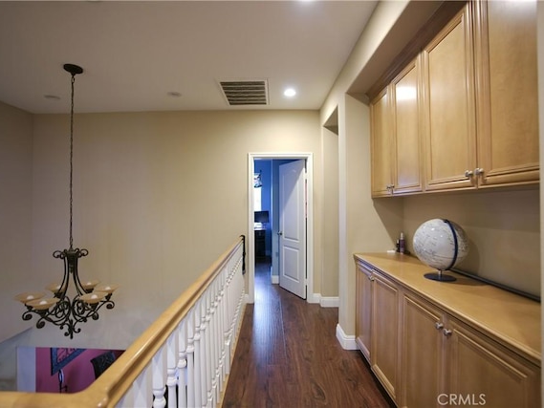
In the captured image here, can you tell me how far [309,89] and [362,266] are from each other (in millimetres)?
2144

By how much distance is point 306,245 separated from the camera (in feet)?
12.5

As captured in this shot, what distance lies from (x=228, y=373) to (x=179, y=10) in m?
2.82

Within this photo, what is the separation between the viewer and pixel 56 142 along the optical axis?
3.72 m

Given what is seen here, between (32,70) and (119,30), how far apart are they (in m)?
1.39

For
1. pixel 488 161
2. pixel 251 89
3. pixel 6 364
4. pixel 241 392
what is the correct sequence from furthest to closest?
pixel 6 364
pixel 251 89
pixel 241 392
pixel 488 161

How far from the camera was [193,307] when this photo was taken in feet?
3.94

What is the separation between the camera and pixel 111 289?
2.58 m

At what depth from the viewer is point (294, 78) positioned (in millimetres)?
2840

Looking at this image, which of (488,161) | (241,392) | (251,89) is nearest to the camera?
(488,161)

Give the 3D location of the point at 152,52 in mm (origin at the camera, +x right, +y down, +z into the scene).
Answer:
(-1113, -1410, 2305)

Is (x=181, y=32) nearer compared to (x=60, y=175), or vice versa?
(x=181, y=32)

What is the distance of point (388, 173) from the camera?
7.20 ft

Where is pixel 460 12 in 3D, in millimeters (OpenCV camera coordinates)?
(992, -1011, 1370)

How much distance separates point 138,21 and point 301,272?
350 cm

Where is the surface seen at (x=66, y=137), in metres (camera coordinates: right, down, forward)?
(-3.13, -1.02, 3.73)

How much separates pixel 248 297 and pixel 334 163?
2.28 metres

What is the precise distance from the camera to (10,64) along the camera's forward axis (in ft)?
8.05

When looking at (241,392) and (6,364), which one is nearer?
(241,392)

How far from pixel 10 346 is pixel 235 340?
384cm

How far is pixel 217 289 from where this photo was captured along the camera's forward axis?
1.74 meters

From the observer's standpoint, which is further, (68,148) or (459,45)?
(68,148)

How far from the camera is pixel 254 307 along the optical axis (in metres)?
3.55
